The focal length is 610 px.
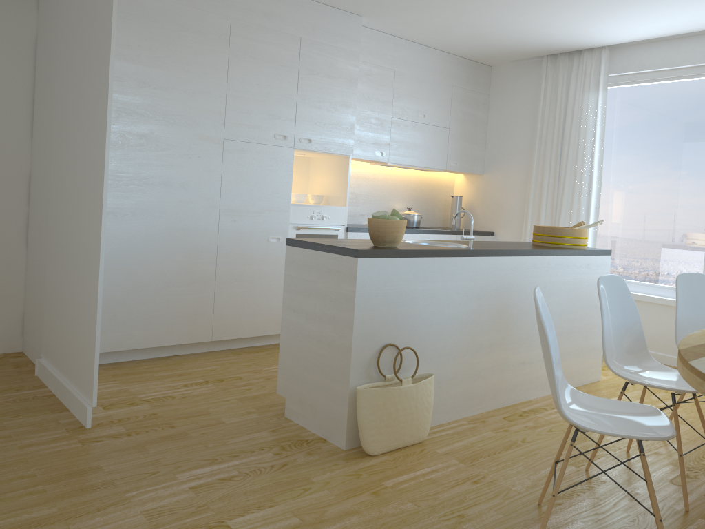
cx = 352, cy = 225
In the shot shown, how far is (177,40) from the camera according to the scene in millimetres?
4051

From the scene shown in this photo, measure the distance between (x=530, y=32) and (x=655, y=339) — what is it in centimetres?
280

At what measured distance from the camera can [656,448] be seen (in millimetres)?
3169

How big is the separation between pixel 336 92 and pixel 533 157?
222 centimetres

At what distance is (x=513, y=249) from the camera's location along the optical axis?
11.9 feet

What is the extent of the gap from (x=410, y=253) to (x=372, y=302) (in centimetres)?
33

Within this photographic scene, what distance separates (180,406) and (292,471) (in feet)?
3.17

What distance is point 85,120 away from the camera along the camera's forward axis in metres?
3.12

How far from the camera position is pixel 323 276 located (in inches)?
119

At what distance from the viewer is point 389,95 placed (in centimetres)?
558

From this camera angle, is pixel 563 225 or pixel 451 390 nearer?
pixel 451 390

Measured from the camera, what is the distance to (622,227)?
5460 millimetres

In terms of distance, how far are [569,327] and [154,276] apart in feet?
9.19

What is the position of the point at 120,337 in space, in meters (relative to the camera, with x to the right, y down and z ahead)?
(-1.51, 0.72, 3.95)

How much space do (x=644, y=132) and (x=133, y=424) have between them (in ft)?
15.3

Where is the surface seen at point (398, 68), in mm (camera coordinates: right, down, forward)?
(423, -1454, 5628)

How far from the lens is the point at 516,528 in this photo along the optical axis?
89.3 inches

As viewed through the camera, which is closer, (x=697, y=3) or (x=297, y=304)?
(x=297, y=304)

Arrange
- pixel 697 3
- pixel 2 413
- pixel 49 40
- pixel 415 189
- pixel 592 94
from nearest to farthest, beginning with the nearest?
pixel 2 413, pixel 49 40, pixel 697 3, pixel 592 94, pixel 415 189

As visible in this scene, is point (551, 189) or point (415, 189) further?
point (415, 189)

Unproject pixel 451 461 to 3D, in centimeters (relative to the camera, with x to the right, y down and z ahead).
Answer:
(46, 109, 283)

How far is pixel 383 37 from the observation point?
548cm

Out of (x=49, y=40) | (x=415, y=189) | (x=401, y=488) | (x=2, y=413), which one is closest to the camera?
(x=401, y=488)
